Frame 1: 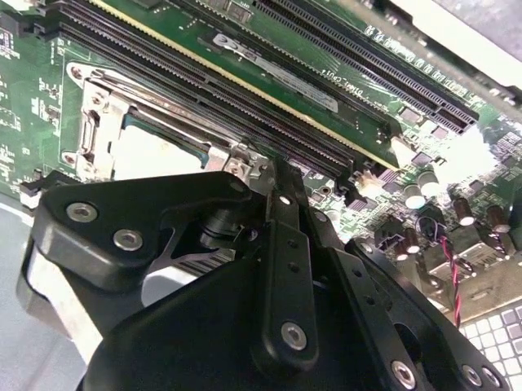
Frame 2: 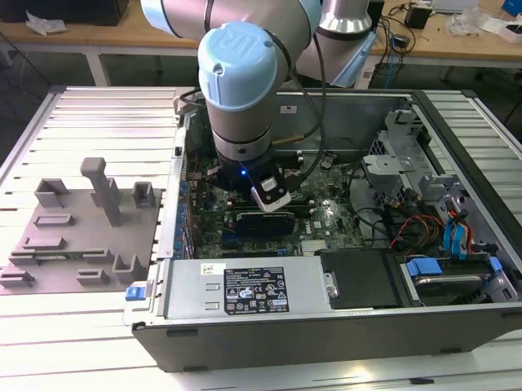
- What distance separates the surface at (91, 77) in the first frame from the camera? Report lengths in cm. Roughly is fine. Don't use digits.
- fourteen centimetres
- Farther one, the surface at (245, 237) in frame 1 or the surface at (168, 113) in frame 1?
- the surface at (168, 113) in frame 1
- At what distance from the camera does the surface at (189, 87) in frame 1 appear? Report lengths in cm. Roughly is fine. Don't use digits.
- fourteen centimetres
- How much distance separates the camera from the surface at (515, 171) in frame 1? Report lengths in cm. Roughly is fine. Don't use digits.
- fourteen centimetres
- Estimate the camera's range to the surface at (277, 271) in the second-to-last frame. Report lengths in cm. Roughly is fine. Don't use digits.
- eight centimetres
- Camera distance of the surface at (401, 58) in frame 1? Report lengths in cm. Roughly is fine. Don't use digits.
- twelve centimetres
